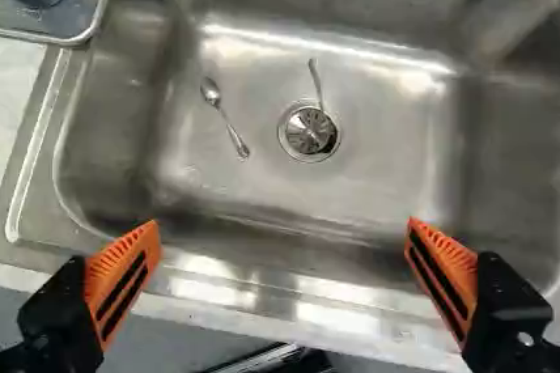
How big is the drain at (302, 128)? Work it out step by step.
True size: about 10.9 cm
Edge pixels: (285, 112), (329, 155)
Size in the image = sqrt((329 - 285)^2 + (155 - 112)^2) = 62 px
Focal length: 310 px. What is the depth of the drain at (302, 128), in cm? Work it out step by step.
Distance = focal length * true size / size in the image = 310 * 10.9 / 62 = 54.5 cm
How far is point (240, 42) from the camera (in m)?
0.559
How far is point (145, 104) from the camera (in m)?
0.477
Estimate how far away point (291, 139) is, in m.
0.554
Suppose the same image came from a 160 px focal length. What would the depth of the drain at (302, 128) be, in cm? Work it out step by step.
Distance = focal length * true size / size in the image = 160 * 10.9 / 62 = 28.1 cm
